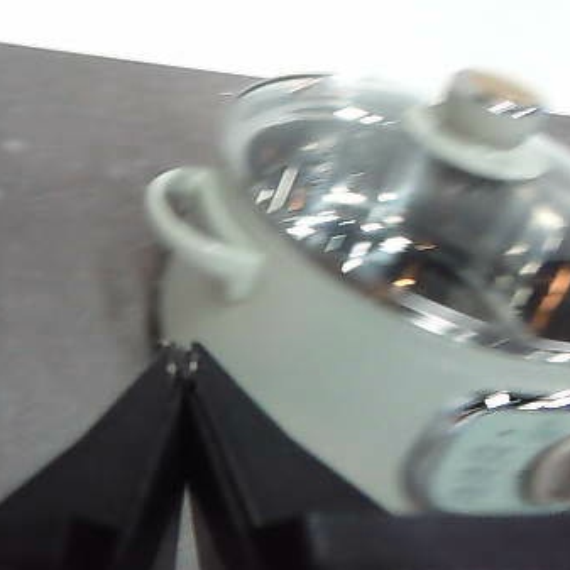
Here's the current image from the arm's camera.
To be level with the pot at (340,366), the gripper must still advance 15.9 centimetres.
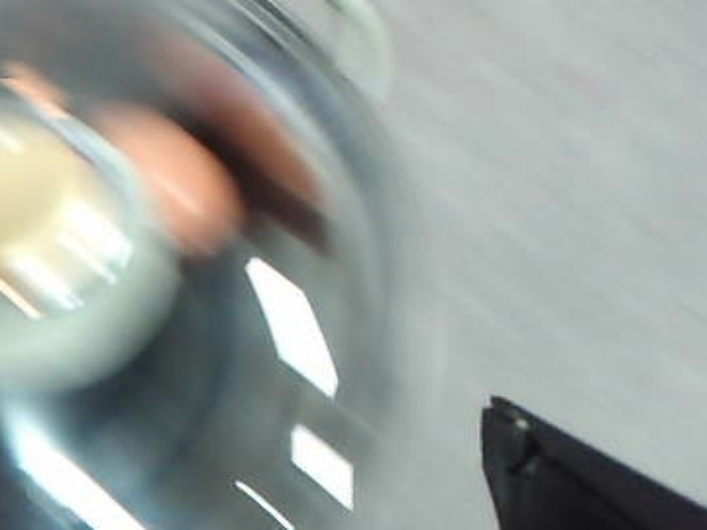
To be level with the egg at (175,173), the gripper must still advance 19.4 centimetres.
